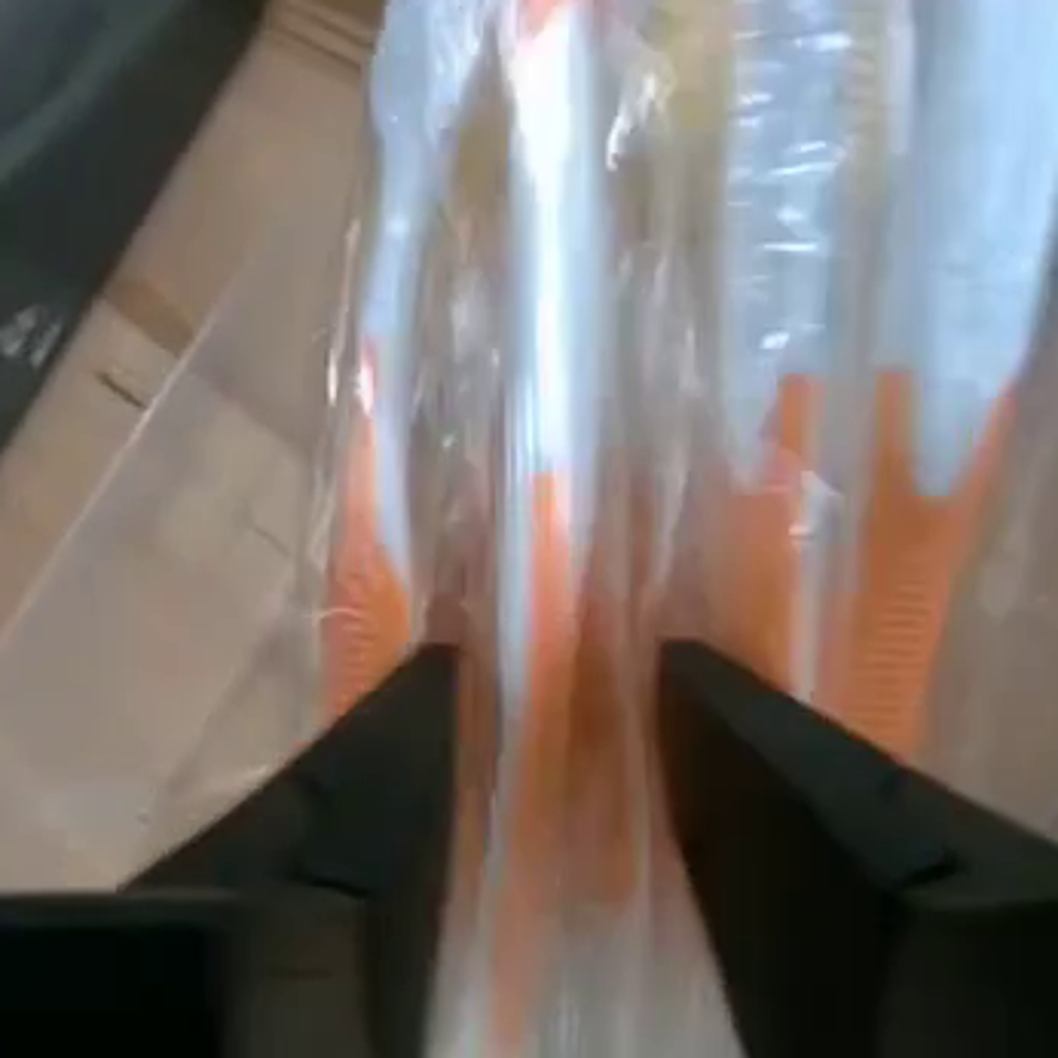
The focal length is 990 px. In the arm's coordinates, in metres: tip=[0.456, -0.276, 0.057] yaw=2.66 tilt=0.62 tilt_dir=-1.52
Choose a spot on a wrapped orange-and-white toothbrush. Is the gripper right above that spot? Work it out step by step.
Wrapped orange-and-white toothbrush: at (548, 570)
Spot straight below the gripper: (573, 677)
Error right in the picture ~ 0.000 m
Error up in the picture ~ 0.010 m
Picture right, in the arm's axes = (cos(yaw), sin(yaw)) = (cos(2.66), sin(2.66)) = (-0.886, 0.463)
Picture up, in the arm's axes = (-sin(yaw), cos(yaw)) = (-0.463, -0.886)
Move = error right * picture right + error up * picture up = 0.000 * (-0.886, 0.463) + 0.010 * (-0.463, -0.886) = (-0.005, -0.009) m
Goal = tip + move = (0.456, -0.276) + (-0.005, -0.009) = (0.451, -0.285) m
Distance to move = sqrt((-0.005)**2 + (-0.009)**2) = 0.010 m
Lined up (within 0.02 m)? 0.010 < 0.02, so yes
